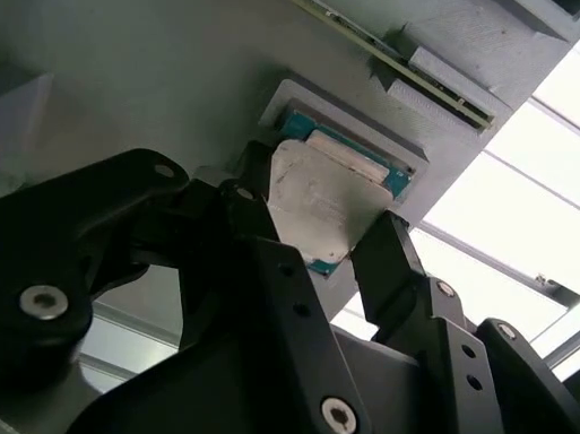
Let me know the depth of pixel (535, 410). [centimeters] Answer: 9.5 centimeters
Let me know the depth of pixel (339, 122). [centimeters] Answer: 14.4 centimeters
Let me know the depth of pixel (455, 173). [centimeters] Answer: 16.4 centimeters
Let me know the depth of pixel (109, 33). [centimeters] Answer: 14.2 centimeters
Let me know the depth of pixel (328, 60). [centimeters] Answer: 14.5 centimeters
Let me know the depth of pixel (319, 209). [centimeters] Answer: 15.1 centimeters
